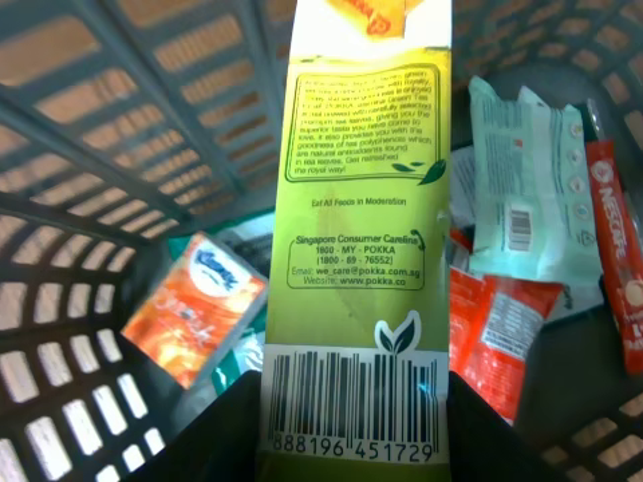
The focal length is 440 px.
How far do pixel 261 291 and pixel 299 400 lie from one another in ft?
0.567

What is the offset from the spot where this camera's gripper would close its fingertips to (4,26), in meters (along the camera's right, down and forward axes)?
(-0.074, -0.081, 0.004)

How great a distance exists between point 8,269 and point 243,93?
12.4 centimetres

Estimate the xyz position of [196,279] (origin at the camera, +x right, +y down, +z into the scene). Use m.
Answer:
(-0.069, 0.021, 0.247)

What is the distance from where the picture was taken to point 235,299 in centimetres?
24.4

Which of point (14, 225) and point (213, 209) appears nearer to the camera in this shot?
point (14, 225)

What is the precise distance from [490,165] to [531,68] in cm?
8.6

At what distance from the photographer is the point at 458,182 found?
28.3 cm

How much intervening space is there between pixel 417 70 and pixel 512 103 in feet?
0.731

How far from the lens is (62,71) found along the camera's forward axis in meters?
0.118

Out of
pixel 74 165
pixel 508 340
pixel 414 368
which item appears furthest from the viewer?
pixel 508 340

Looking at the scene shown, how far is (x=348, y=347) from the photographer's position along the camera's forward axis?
7.7 centimetres

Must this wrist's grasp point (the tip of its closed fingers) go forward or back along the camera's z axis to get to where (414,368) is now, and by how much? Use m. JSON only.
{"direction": "back", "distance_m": 0.021}

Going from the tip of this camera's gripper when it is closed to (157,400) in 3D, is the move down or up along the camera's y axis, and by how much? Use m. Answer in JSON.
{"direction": "down", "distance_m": 0.064}

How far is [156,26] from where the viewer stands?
0.390ft

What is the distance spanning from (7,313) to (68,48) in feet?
0.434

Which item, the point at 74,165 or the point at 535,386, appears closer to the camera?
the point at 74,165

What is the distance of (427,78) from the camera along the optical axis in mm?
88

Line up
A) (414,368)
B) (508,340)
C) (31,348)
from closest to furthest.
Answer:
(414,368) → (31,348) → (508,340)

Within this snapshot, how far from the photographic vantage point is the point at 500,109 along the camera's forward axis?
27.5 centimetres

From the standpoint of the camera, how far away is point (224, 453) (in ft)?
0.222

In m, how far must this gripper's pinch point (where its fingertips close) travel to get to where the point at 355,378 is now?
0.022

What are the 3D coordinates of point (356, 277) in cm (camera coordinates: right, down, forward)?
(0.7, 0.7, 7.9)

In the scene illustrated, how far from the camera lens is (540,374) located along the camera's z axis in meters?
0.277

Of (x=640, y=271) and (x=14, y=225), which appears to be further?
(x=640, y=271)

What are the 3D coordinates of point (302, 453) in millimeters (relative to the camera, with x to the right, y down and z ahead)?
(-3, 36, 74)

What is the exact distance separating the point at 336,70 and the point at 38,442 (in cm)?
19.4
